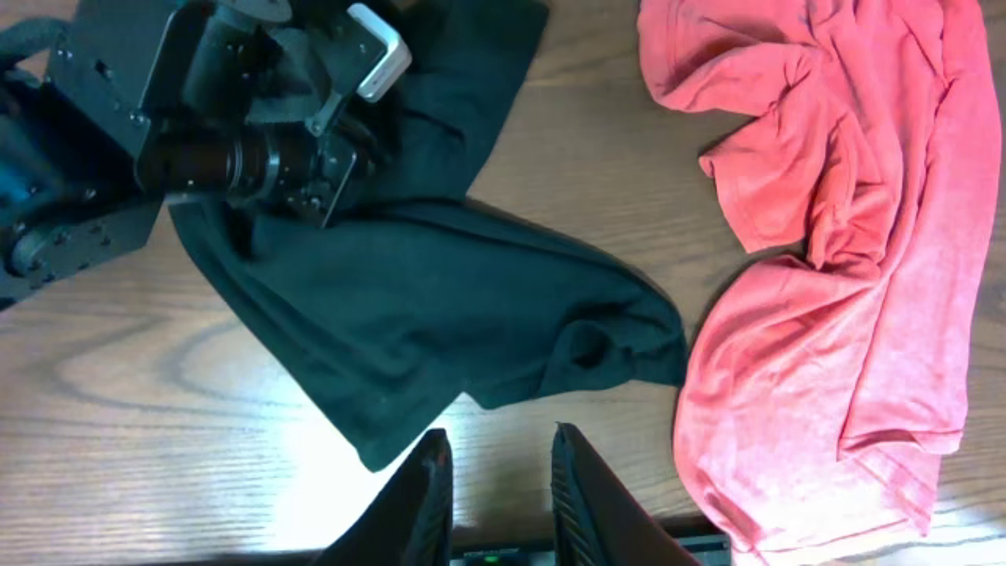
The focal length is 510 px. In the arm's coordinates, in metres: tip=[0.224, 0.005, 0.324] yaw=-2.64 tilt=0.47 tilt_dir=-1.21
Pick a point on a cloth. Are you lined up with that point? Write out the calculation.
Cloth: pixel (425, 304)
Spot straight below the gripper: (472, 339)
Error right in the image ≈ -0.038 m
Error up in the image ≈ 0.028 m
Image right, in the arm's axes = (cos(yaw), sin(yaw)) = (cos(-2.64), sin(-2.64)) = (-0.877, -0.481)
Image up, in the arm's axes = (-sin(yaw), cos(yaw)) = (0.481, -0.877)
Move = error right * image right + error up * image up = -0.038 * (-0.877, -0.481) + 0.028 * (0.481, -0.877) = (0.047, -0.006) m
Goal = tip + move = (0.224, 0.005) + (0.047, -0.006) = (0.271, -0.001) m
Distance to move = sqrt(0.047^2 + (-0.006)^2) = 0.047 m
Lined up (within 0.02 m)? 0.047 >= 0.02, so no
